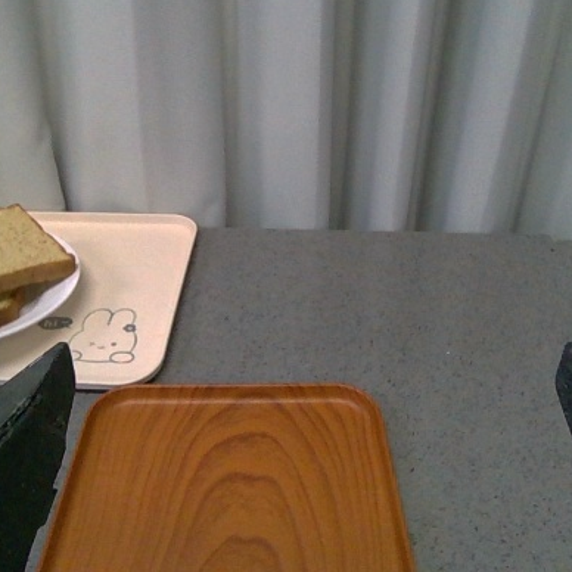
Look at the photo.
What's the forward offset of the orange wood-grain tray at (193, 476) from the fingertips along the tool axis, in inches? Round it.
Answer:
approx. 7 in
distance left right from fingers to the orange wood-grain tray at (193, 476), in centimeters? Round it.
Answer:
5 cm left
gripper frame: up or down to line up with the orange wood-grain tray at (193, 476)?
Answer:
down
